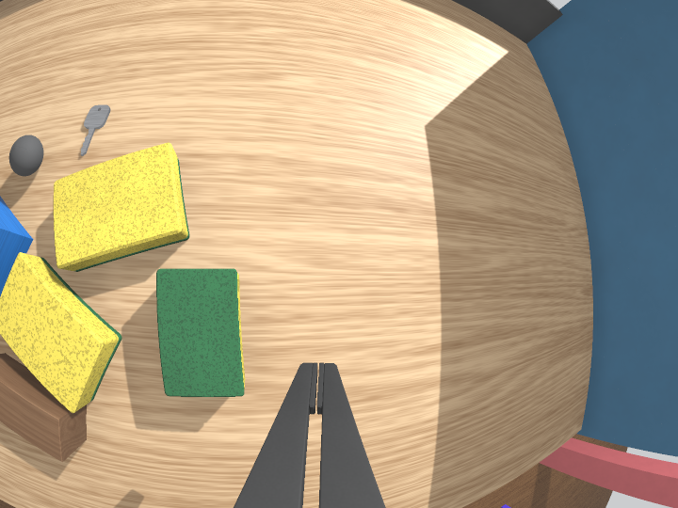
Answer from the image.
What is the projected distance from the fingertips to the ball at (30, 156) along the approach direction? 3 inches
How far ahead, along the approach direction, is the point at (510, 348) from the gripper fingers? 6 inches
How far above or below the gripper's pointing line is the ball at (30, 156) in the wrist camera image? Up: 5 inches
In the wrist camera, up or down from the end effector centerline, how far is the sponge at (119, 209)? Up: 2 inches
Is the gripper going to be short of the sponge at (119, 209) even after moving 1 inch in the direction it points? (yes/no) Yes
